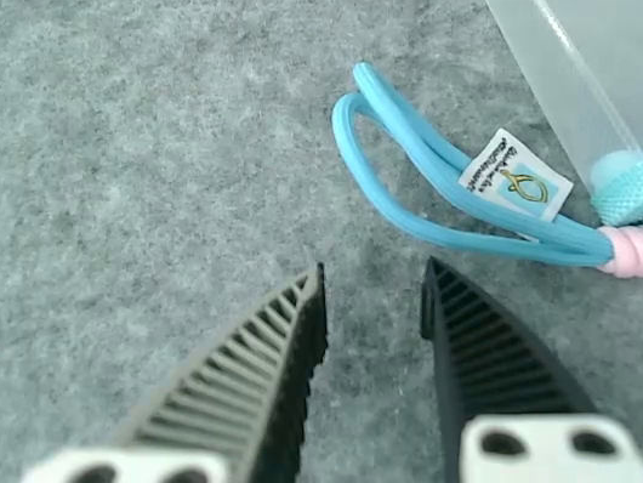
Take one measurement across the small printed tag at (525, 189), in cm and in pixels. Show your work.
Actual span ≈ 2.9 cm
Endpoints: (480, 154), (556, 214)
Span in the image = √((556 − 480)² + (214 − 154)²) = 97 px
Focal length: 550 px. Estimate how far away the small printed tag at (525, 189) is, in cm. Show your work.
Distance = focal length × actual span ÷ span in the image = 550 × 2.9 ÷ 97 = 16.4 cm
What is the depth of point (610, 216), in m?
0.155
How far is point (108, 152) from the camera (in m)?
0.190
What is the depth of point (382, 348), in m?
0.157
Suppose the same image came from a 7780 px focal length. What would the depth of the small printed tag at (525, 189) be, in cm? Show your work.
Distance = focal length × actual span ÷ span in the image = 7780 × 2.9 ÷ 97 = 232.6 cm
